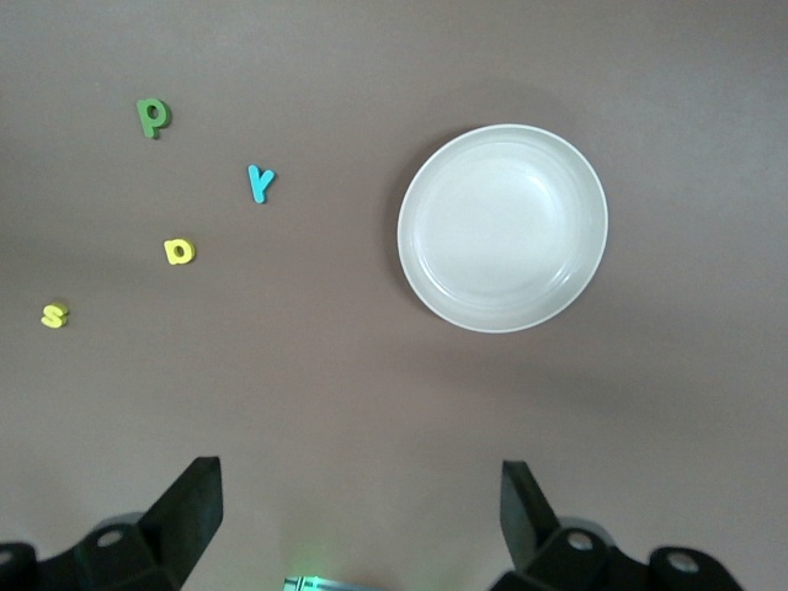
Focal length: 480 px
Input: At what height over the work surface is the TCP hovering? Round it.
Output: Around 33 centimeters
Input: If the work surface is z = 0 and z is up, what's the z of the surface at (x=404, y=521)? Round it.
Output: Around 0 centimeters
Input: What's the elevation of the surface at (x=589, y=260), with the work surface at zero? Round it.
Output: Around 2 centimeters
